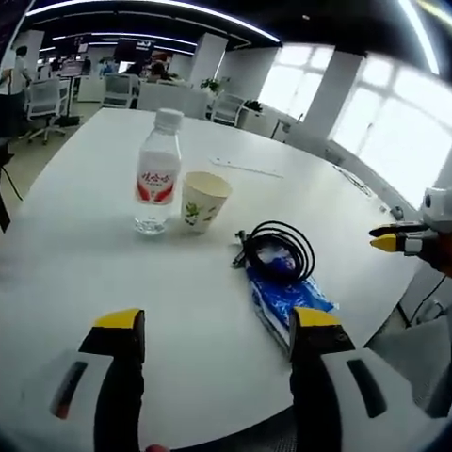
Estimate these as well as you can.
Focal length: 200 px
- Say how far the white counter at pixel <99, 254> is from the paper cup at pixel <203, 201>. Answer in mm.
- I'd say 161 mm.
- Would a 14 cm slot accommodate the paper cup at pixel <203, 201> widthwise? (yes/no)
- yes
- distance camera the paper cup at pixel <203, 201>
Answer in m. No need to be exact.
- Maybe 0.27 m.
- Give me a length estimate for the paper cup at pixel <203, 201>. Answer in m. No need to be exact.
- Roughly 0.09 m at its longest.
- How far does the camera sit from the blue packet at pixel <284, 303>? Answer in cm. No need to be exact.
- 24 cm or so.
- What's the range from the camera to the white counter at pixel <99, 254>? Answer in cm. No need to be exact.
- Estimated at 23 cm.
